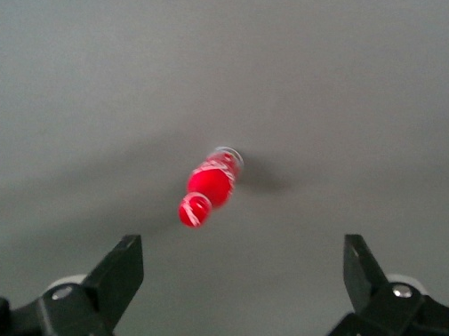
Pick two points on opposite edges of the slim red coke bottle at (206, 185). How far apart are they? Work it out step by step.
Actual size ~ 4.9 cm
Edge pixels: (190, 179), (230, 195)
Apparent size = sqrt((230 - 190)**2 + (195 - 179)**2) = 43 px
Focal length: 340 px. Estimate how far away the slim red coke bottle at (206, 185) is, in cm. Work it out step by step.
Distance from the camera = focal length * actual size / apparent size = 340 * 4.9 / 43 = 38.7 cm
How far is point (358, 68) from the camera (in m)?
0.472
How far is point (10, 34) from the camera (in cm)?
48.7
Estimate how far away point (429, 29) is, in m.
0.460
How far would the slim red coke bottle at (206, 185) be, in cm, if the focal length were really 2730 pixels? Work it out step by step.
Distance from the camera = focal length * actual size / apparent size = 2730 * 4.9 / 43 = 311.1 cm
